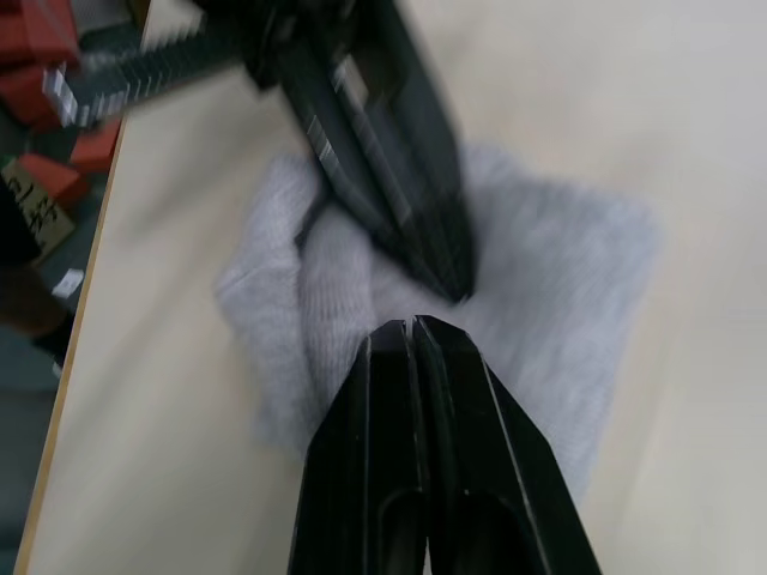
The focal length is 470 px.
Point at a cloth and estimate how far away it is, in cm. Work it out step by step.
Pixel: (566, 250)
Endpoints: (226, 271), (624, 338)
Size in the image = √((624 - 226)² + (338 - 271)²) = 404 px
Actual size ≈ 8.7 cm
Depth = focal length · actual size / size in the image = 470 · 8.7 / 404 = 10.1 cm
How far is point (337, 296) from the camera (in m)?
0.102
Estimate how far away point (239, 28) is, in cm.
11.1
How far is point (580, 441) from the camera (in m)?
0.087
